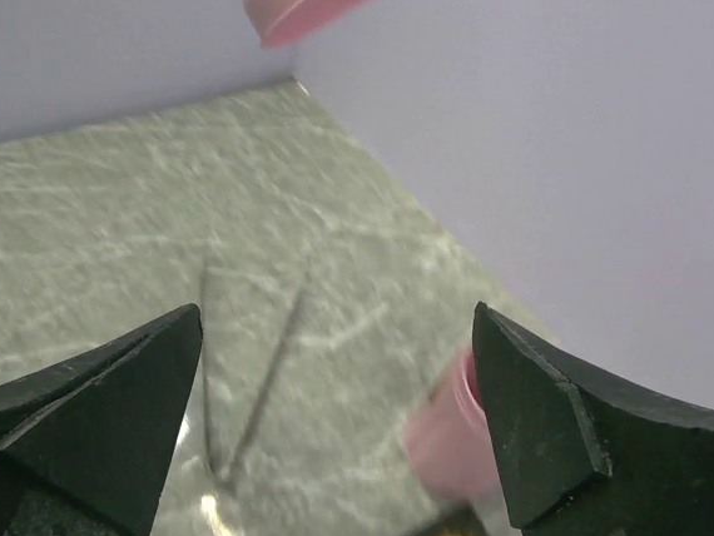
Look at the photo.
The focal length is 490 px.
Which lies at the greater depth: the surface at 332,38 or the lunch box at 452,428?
surface at 332,38

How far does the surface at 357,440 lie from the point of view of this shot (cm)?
50.7

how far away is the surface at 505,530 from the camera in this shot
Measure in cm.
48.6

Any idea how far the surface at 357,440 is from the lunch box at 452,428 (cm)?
12.4

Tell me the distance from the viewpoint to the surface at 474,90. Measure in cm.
62.4

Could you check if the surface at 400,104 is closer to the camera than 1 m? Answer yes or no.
yes

